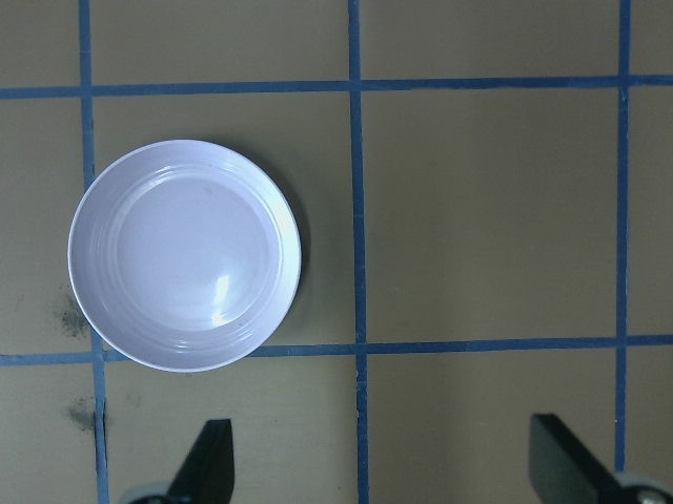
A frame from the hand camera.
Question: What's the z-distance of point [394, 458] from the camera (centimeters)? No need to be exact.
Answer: About 45 cm.

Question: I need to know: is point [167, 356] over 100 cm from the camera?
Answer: Nope.

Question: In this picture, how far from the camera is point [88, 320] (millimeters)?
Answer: About 413 mm.

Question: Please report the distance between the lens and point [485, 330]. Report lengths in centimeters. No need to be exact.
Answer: About 45 cm.

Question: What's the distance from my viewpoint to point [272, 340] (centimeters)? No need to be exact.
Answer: About 44 cm.

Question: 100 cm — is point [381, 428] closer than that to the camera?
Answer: Yep.

